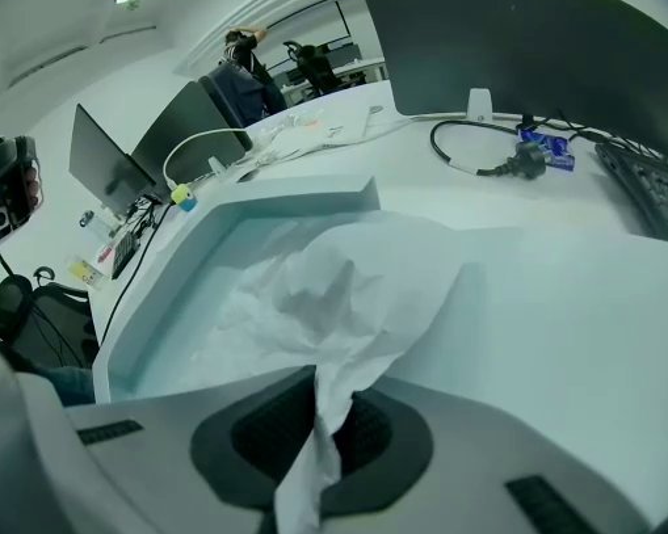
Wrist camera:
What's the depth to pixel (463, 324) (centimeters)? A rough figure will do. About 12 cm.
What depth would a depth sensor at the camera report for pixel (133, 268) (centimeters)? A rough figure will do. About 40 cm.
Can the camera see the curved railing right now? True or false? False.
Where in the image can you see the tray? (158, 308)
